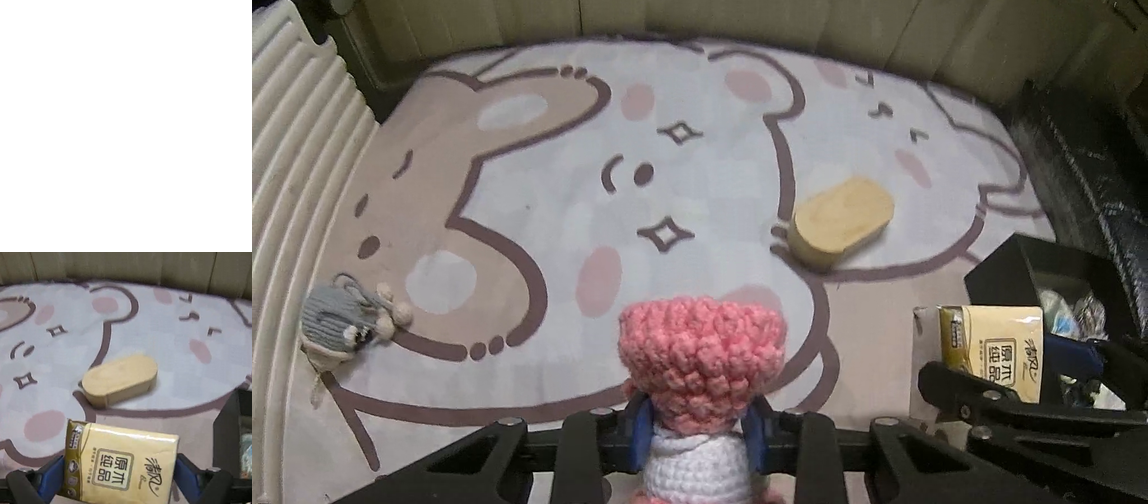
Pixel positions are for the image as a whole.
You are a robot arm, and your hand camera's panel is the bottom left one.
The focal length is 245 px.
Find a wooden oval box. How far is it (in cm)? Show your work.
Location: (119, 381)
Opposite edges: (83, 393), (157, 366)
Span in pixels = √((157 - 83)² + (393 - 366)²) = 79 px
Actual span ≈ 9.3 cm
Distance = focal length × actual span / span in pixels = 245 × 9.3 / 79 = 28.8 cm
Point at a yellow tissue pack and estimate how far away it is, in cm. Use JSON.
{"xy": [121, 468], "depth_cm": 11.9}
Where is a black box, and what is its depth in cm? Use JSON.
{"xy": [227, 434], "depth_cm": 22.1}
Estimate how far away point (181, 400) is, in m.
0.286
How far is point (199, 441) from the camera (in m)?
0.258
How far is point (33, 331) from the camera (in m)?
0.360
